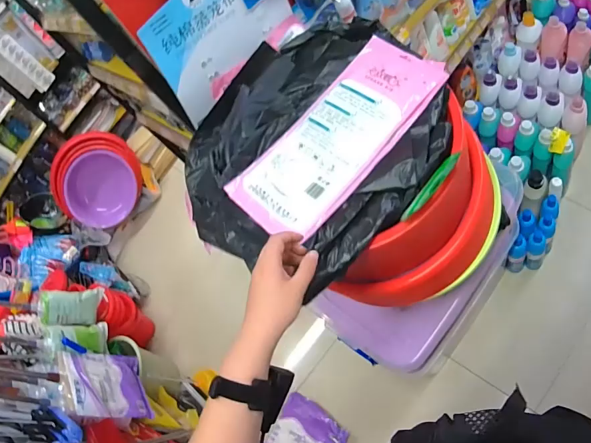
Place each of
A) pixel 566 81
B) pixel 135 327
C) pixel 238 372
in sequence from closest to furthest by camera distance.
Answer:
pixel 238 372 < pixel 566 81 < pixel 135 327

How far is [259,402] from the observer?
418 mm

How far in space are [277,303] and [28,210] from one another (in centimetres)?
246.0

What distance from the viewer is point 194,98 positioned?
0.68 metres

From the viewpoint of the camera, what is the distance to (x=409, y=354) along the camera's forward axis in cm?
95.4

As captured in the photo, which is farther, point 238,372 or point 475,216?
point 475,216

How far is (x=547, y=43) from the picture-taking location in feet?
4.48

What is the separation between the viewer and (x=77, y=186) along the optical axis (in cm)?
223.2

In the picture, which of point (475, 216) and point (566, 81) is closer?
point (475, 216)

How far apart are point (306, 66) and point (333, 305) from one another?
61.4 centimetres

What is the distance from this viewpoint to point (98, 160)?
2244mm

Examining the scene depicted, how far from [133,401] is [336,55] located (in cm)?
123.9

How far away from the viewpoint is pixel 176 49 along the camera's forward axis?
0.60 metres

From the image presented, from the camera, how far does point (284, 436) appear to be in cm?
135.0

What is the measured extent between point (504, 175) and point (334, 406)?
1.03 meters

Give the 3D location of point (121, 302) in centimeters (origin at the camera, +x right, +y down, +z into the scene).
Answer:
(-84.1, 38.3, 182.5)

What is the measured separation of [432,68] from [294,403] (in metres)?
1.25

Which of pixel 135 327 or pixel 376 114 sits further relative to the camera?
pixel 135 327

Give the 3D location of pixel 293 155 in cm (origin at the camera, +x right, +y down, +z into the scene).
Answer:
(-0.3, -10.8, 66.9)

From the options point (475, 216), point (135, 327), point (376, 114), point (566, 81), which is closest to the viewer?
point (376, 114)

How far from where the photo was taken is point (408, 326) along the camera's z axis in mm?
962

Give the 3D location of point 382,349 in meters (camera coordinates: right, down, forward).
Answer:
(0.218, 0.324, 0.988)

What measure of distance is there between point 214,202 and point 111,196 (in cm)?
184.1
